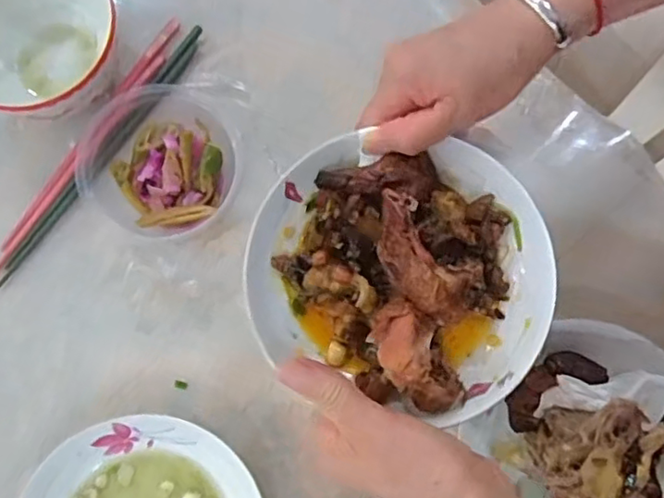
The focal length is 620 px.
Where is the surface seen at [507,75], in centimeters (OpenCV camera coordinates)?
(9.2, -9.1, 32.6)

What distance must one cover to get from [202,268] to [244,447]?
13.4cm

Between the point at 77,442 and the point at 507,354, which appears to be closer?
the point at 507,354

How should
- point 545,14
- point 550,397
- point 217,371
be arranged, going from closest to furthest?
point 545,14
point 550,397
point 217,371

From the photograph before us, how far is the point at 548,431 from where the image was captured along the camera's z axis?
404 millimetres

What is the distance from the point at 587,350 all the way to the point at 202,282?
0.934 feet

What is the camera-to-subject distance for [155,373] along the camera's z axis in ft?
1.502

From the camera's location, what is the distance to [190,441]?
0.428 meters

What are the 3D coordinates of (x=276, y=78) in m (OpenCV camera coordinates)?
(-0.045, -0.139, 0.502)

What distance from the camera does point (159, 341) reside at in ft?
1.517

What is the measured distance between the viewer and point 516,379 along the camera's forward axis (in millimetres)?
326

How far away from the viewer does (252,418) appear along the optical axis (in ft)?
1.475

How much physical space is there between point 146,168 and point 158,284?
88 millimetres

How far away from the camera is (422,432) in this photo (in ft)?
0.988

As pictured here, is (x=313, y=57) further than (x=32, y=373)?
Yes

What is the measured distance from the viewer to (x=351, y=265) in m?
0.351

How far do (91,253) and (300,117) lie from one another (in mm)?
193

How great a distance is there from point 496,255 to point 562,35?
122mm

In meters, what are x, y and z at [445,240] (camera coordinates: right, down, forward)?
(0.063, -0.005, 0.345)

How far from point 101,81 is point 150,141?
0.176 feet

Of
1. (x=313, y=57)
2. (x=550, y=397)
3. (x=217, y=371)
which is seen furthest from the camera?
(x=313, y=57)

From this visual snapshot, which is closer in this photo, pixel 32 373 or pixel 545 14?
pixel 545 14

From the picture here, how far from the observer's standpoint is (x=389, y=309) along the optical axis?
325 millimetres
